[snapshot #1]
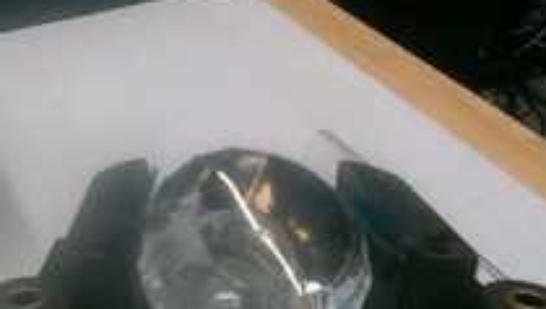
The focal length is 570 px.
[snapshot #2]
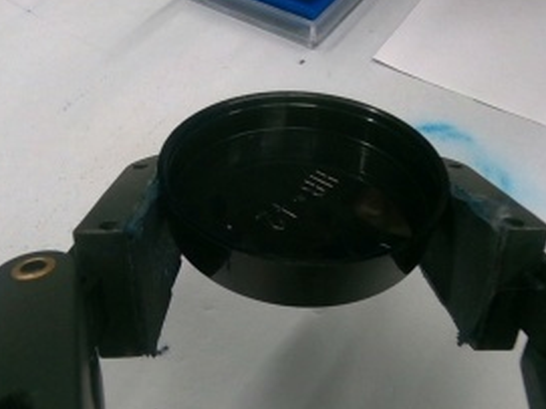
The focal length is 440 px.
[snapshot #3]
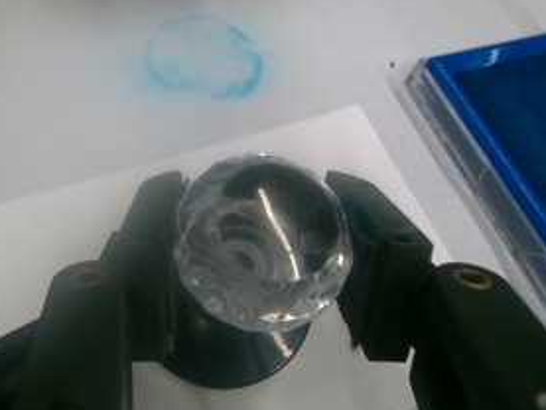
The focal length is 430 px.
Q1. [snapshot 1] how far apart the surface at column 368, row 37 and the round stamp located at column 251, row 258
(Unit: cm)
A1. It comes to 57.3 cm.

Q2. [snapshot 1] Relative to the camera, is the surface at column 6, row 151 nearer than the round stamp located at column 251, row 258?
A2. no

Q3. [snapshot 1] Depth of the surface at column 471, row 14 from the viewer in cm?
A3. Roughly 160.0 cm.

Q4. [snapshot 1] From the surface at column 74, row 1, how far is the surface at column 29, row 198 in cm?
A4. My estimate is 53.0 cm.

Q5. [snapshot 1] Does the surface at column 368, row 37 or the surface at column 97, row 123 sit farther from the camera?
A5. It's the surface at column 368, row 37.

